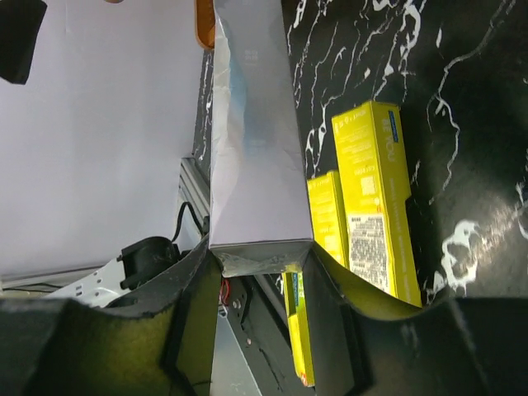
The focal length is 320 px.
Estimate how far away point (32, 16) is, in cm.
27.6
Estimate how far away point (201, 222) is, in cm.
63.3
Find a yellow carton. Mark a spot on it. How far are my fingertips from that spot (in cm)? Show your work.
Where the fingertips would meet: at (263, 243), depth ≈ 14.9 cm
Yellow carton: at (367, 132), depth ≈ 21.1 cm
Forward = object depth - fingertip depth = 21.1 - 14.9 = 6.2 cm
Right of the fingertips ≈ 6.8 cm
Down from the fingertips ≈ -6.5 cm
Straight-line distance = sqrt(forward^2 + right^2 + down^2) = sqrt(6.2^2 + 6.8^2 + (-6.5)^2) = 11.3 cm
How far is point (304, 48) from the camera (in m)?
0.318
